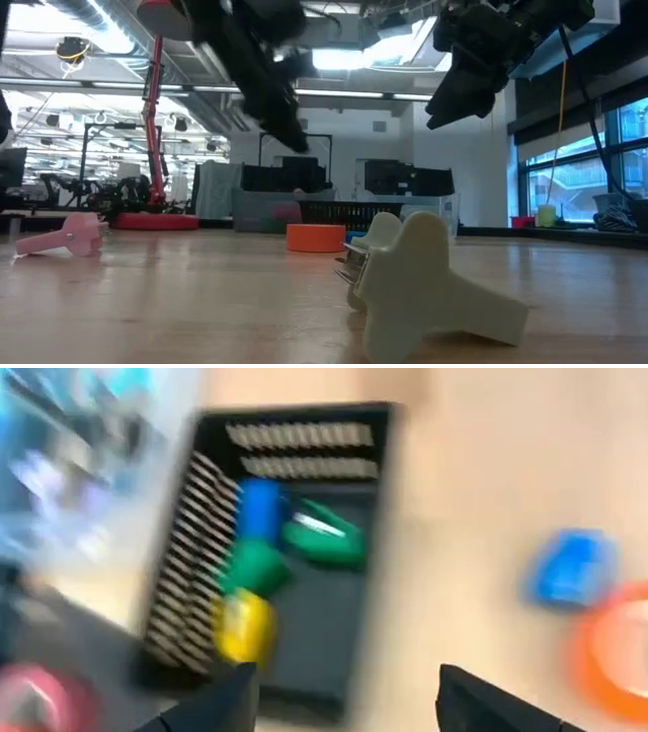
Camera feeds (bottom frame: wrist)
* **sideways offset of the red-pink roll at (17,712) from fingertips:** left by 17.6 centimeters
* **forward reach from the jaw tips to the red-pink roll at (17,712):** 11.7 centimeters
